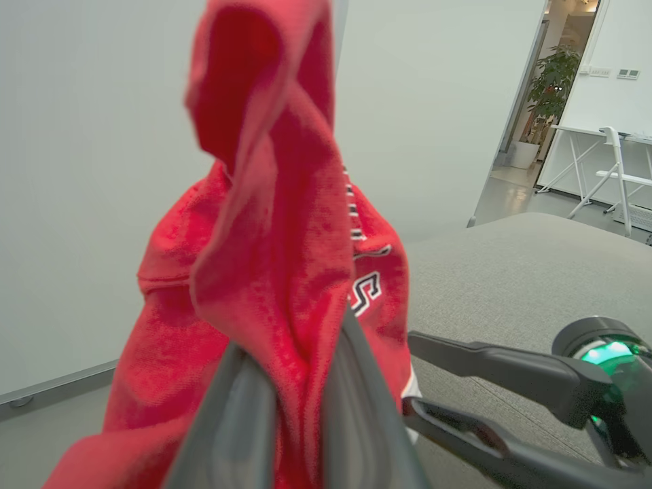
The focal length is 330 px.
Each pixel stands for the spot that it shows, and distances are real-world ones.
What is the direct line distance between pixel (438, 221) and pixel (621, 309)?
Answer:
around 79.5 centimetres
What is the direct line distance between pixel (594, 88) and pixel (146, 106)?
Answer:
around 454.4 centimetres
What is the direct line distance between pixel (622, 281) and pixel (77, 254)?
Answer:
around 99.1 centimetres
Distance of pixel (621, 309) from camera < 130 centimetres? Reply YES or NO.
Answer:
YES
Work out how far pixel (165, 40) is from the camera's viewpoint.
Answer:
around 46.1 centimetres
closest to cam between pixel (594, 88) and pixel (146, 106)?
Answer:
pixel (146, 106)
